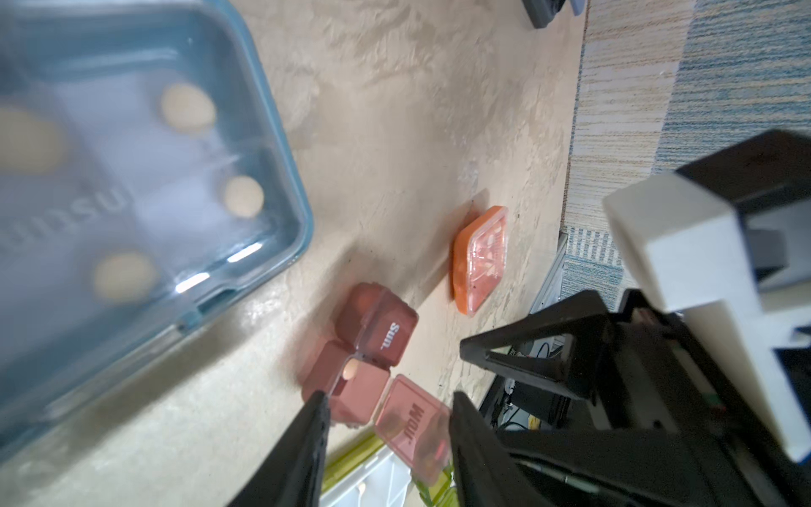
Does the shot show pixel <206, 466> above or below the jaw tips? Below
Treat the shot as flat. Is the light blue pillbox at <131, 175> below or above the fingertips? Above
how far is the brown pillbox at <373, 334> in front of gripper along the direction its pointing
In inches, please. 1.3 in
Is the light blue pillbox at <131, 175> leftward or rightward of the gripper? Left
